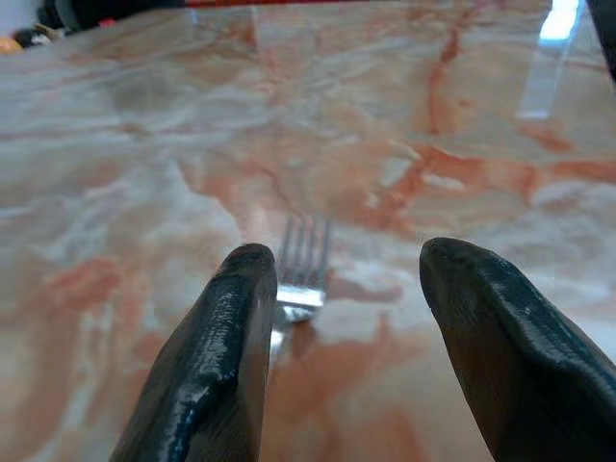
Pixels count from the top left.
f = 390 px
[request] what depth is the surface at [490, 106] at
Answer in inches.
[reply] 11.9 inches from the camera.
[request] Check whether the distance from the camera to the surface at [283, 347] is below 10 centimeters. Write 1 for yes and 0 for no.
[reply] 0
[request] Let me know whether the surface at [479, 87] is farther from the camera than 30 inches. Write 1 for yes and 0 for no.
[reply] 0
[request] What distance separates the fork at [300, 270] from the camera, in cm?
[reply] Around 18.1 centimeters.
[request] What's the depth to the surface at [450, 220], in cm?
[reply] Approximately 20.1 centimeters.
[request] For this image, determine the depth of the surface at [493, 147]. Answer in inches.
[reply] Somewhere near 10.0 inches.
